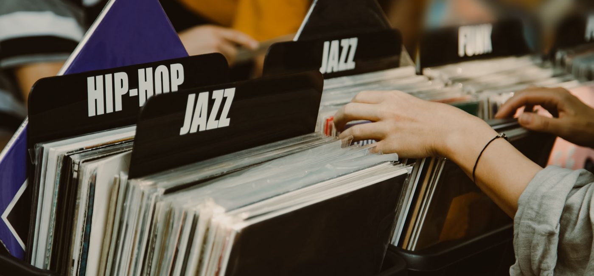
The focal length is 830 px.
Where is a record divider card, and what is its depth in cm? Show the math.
Pixel: (107, 100)
Opposite edges: (27, 137), (218, 53)
Size in pixels = √((218 - 27)² + (137 - 53)²) = 209 px
True size ≈ 25.1 cm
Distance from the camera = focal length · true size / size in pixels = 830 · 25.1 / 209 = 99.7 cm
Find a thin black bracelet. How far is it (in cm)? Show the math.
Pixel: (483, 150)
Opposite edges: (472, 180), (502, 133)
Size in pixels = √((502 - 472)² + (180 - 133)²) = 56 px
True size ≈ 7.5 cm
Distance from the camera = focal length · true size / size in pixels = 830 · 7.5 / 56 = 111.2 cm
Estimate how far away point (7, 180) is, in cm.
97.0
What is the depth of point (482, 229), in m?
1.229
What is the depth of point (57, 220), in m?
0.964
